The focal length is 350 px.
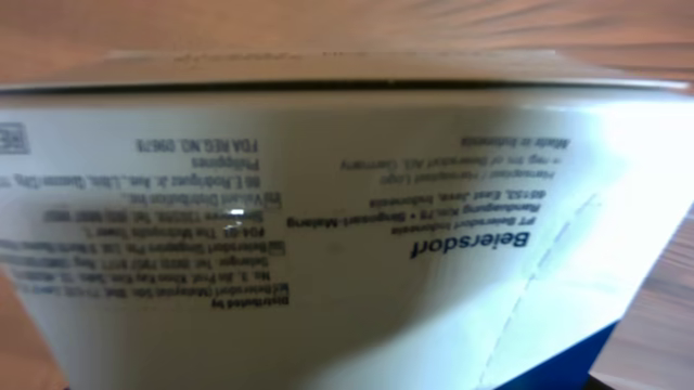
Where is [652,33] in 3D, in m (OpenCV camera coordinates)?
(0.231, -0.125, 0.266)

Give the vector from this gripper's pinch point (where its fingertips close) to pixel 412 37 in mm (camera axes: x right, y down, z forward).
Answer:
(50, -156, 173)

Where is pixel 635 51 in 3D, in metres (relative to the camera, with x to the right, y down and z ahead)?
(0.221, -0.112, 0.268)

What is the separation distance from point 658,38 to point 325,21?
254 millimetres

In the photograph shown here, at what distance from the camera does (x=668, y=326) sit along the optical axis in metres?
0.30

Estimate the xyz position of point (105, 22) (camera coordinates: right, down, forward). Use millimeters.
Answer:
(-188, -135, 270)

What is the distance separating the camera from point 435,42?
10.60 inches

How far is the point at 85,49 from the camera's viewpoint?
274 mm

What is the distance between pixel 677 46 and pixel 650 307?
21.4 centimetres

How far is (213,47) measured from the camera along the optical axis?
272 millimetres

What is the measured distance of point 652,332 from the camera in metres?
0.30

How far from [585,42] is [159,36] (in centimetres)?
32.8

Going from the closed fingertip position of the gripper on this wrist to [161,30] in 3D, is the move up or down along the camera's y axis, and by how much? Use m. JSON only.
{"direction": "up", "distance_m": 0.162}

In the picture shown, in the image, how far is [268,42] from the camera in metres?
0.27

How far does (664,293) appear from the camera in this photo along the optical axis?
11.76 inches

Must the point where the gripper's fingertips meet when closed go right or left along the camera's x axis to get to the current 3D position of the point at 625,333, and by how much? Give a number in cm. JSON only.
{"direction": "right", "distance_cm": 24.4}

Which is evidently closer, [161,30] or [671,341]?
[161,30]

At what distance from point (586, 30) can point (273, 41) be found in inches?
9.42

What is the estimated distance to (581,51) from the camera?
0.881 ft

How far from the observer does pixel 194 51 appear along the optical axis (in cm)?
27.3

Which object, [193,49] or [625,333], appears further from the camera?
[625,333]

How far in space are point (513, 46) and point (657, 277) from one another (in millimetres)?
232

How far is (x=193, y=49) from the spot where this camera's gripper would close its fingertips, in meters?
0.26
